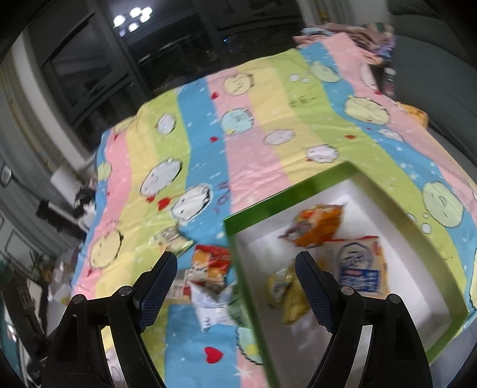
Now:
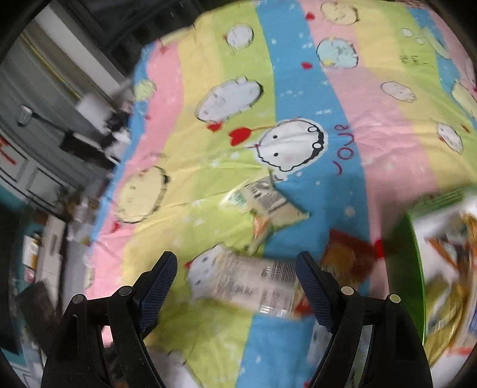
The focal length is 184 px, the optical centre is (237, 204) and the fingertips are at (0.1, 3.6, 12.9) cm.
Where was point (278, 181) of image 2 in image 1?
[181, 227]
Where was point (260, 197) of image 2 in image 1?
[165, 236]
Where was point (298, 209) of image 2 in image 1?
[186, 239]
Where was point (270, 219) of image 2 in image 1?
[168, 246]
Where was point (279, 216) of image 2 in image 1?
[174, 243]
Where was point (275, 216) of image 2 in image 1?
[171, 244]
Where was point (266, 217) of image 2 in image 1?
[165, 245]
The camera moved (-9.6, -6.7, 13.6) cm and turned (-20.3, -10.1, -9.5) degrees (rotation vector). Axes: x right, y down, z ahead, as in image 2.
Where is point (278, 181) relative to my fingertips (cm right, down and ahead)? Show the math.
Match in image 1: (181, 227)
Lens distortion: too large to triangulate
Depth: about 22.6 cm
Right of the camera: about 5.2 cm
Down from the camera: about -2.8 cm
Offset = (right, down, depth) - fingertips = (5.2, -2.8, 22.6) - (0.1, 3.6, 12.9) = (5.1, -6.4, 9.7) cm
Would the fingertips close on that exact spot? no
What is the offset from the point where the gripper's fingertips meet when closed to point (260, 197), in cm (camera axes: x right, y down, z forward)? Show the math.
Match in image 1: (165, 236)
Lens distortion: too large to triangulate
Depth: about 18.8 cm
Right of the camera = (x - centre x) * depth / focal length = (260 - 237) * 18.8 / 184 = 2.4 cm
Down from the camera = (y - centre y) * depth / focal length = (197 - 204) * 18.8 / 184 = -0.7 cm
Offset = (right, down, depth) - fingertips = (2.4, -0.7, 18.8) - (0.1, 3.6, 12.9) = (2.3, -4.3, 5.9) cm
Would the fingertips close on that exact spot? no
